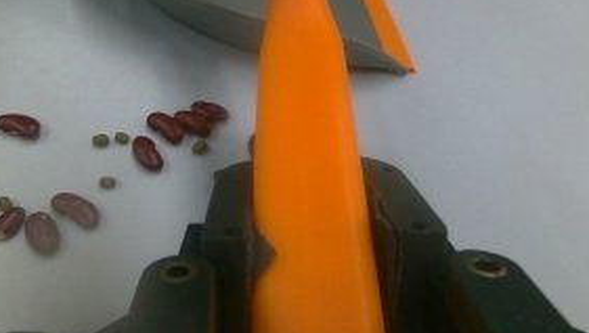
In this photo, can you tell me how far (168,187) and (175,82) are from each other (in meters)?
0.052

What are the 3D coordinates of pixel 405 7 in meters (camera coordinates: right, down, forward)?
(0.058, -0.084, 0.244)

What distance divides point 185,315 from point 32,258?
0.098m

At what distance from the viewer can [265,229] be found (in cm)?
8.4

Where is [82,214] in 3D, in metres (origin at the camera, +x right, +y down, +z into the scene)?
(-0.069, 0.016, 0.143)

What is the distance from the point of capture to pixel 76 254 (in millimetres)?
136

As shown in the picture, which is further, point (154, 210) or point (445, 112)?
point (445, 112)

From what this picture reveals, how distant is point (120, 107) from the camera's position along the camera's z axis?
0.569 ft

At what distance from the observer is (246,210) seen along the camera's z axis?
0.279ft

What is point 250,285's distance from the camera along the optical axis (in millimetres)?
78

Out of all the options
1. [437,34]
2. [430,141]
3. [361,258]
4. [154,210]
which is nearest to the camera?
[361,258]

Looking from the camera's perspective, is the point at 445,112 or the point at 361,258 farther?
the point at 445,112

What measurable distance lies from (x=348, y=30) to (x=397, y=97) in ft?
0.136

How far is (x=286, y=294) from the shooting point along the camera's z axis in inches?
2.97

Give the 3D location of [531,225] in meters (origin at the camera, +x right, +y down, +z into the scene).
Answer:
(0.086, 0.021, 0.171)

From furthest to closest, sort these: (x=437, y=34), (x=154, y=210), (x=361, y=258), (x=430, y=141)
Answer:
(x=437, y=34), (x=430, y=141), (x=154, y=210), (x=361, y=258)

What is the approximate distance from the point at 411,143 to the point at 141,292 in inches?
5.61

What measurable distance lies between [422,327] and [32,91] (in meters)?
0.166

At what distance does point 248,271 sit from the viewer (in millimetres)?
77

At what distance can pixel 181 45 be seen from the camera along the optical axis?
200mm

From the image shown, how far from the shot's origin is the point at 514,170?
186 millimetres

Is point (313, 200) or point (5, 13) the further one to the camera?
point (5, 13)
